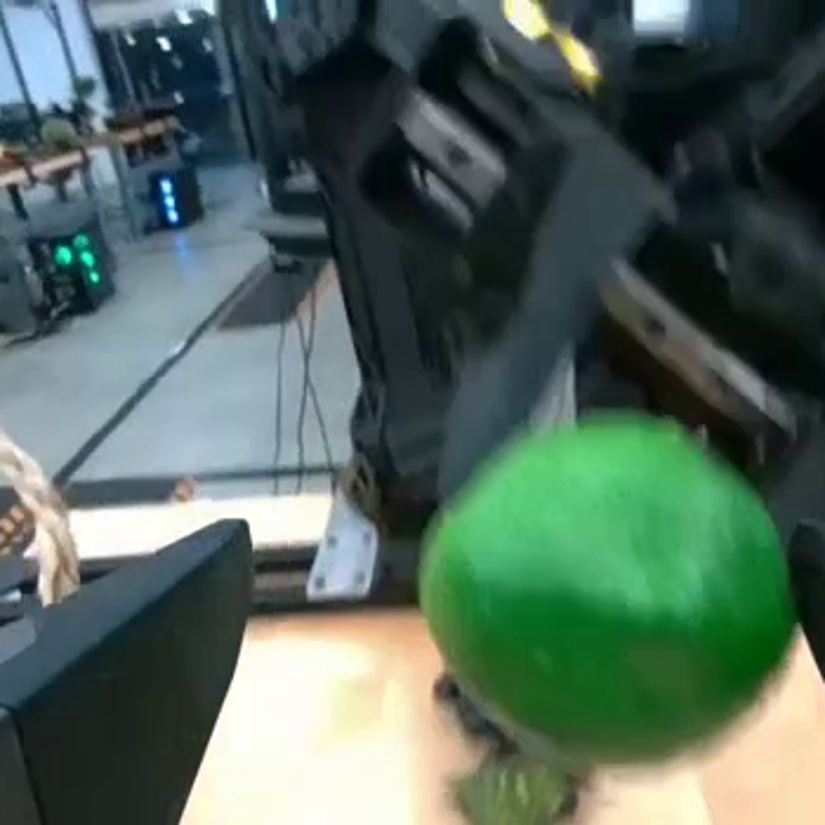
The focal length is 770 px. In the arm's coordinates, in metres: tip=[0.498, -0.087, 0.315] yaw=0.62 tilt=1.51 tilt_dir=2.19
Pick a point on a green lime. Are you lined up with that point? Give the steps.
Green lime: pixel (611, 618)
Going straight down, the gripper lands at: (515, 564)
Gap right in the image ≈ 0.010 m
Gap up in the image ≈ -0.019 m
Image right, in the arm's axes = (cos(yaw), sin(yaw)) = (cos(0.62), sin(0.62)) = (0.814, 0.581)
Image up, in the arm's axes = (-sin(yaw), cos(yaw)) = (-0.581, 0.814)
Move = gap right × image right + gap up × image up = 0.010 × (0.814, 0.581) + (-0.019) × (-0.581, 0.814) = (0.019, -0.010) m
Goal = tip + move = (0.498, -0.087) + (0.019, -0.010) = (0.517, -0.097) m
Length of the move = √(0.019² + (-0.010)²) = 0.021 m
Lined up (within 0.02 m)? 0.021 ≥ 0.02, so no
